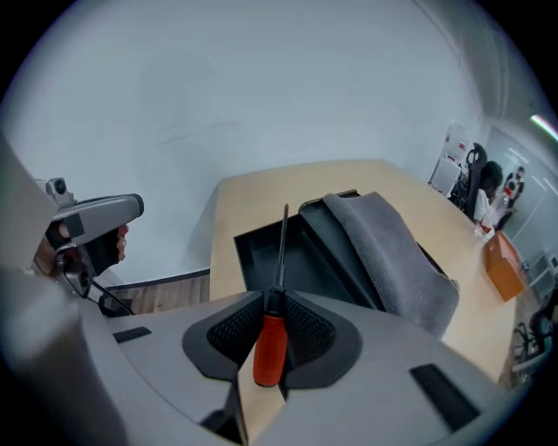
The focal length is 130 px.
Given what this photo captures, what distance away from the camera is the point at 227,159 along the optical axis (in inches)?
20.12

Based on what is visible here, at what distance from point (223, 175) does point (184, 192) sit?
0.21m

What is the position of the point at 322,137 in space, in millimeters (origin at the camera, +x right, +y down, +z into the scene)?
(193, -392, 529)

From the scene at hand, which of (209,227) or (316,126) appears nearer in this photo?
(316,126)

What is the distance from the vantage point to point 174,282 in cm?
83.2

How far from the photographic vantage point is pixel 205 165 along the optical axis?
0.50m

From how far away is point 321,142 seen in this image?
0.54 metres

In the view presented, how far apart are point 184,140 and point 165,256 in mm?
742

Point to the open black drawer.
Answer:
(262, 255)

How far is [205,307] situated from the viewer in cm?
6.6

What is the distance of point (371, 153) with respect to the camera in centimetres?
61.6

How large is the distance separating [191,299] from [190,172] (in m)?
0.85

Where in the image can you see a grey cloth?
(392,262)

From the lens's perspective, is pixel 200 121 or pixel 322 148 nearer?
pixel 200 121

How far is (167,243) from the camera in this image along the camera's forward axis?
0.66 metres

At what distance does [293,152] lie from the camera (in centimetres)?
55.4

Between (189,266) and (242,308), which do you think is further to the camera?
(189,266)

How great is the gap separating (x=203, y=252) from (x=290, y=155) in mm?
758

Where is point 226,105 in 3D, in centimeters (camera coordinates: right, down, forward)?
(-20.1, -43.7, 37.7)
